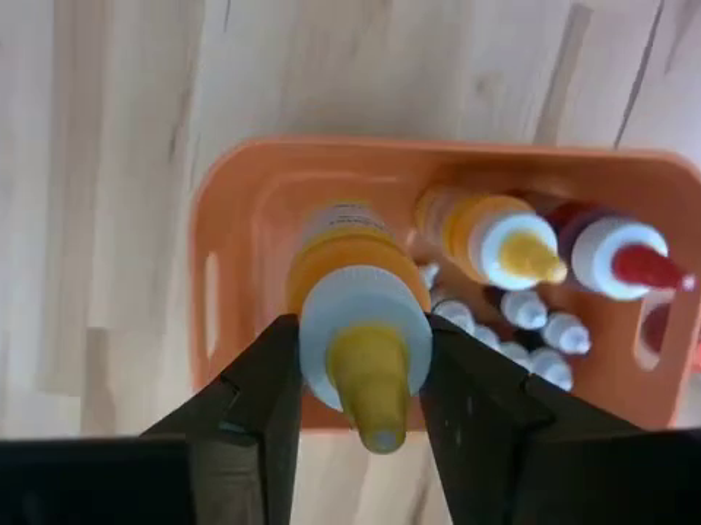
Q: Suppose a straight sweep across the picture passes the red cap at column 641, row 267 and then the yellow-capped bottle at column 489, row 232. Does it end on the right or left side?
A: left
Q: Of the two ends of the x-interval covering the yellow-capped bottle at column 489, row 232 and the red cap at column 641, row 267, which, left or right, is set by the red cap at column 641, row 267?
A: right
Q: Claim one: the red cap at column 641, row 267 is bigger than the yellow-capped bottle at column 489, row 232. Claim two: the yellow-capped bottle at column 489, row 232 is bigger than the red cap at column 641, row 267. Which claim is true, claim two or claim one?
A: claim two
